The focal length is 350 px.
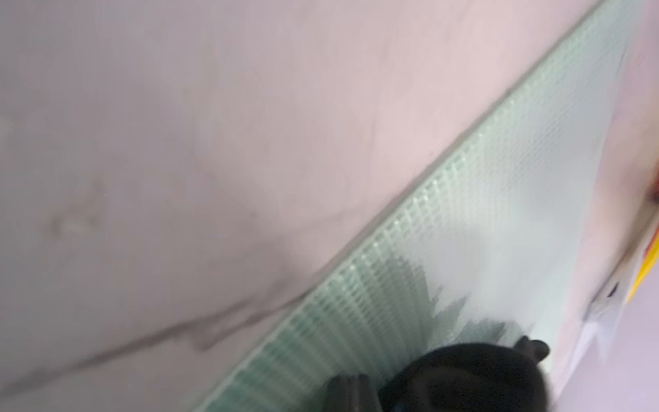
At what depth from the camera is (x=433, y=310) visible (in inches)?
4.51

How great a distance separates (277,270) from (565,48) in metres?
0.10

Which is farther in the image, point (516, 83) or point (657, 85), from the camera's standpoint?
point (657, 85)

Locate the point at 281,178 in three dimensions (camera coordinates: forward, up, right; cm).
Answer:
(5.8, 0.4, -0.8)

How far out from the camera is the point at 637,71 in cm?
14.0

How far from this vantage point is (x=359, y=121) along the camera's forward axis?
0.205 ft

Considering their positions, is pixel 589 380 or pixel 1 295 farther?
pixel 589 380

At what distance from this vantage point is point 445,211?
0.09m

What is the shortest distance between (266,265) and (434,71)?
4.7 centimetres

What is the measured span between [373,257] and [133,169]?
53 mm

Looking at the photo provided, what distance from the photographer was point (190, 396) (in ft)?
0.22

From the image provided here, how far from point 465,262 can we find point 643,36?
0.11 metres

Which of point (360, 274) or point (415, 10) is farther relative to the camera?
point (360, 274)

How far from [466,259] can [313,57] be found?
0.09 meters

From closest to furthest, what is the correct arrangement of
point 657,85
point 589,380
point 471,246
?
point 471,246 < point 657,85 < point 589,380

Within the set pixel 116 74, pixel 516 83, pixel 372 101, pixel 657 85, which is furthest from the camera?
pixel 657 85

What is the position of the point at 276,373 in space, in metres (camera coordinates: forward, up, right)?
(0.078, -0.034, -0.011)

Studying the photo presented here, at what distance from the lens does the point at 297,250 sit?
0.221 ft

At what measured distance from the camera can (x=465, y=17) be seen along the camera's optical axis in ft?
0.22

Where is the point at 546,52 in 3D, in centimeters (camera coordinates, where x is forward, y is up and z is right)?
(8.9, 3.9, 5.9)

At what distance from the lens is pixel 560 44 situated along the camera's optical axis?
92 millimetres

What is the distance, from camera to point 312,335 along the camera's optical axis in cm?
8.0

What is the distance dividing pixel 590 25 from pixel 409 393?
117 mm
